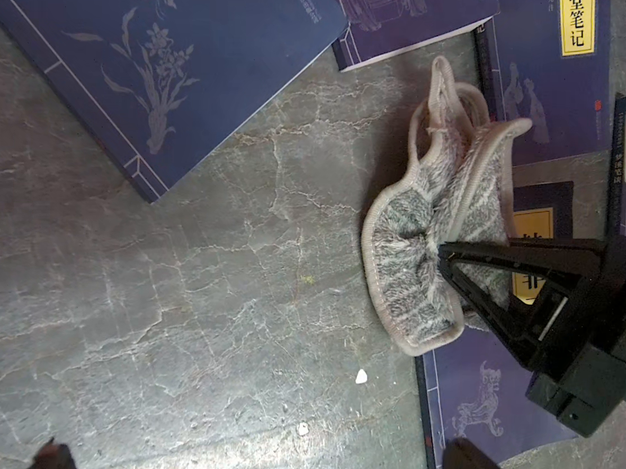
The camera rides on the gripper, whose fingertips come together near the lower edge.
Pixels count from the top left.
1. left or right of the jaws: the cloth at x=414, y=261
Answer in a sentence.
Relative to the end effector, the cloth falls on the right.
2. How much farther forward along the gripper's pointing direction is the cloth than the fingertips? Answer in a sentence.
Along the tool axis, the cloth sits beyond the tool tip by 14.8cm.
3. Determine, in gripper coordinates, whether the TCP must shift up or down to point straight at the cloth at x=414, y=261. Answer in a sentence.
To aim directly at the cloth at x=414, y=261, the end effector must shift, in its own frame, down.
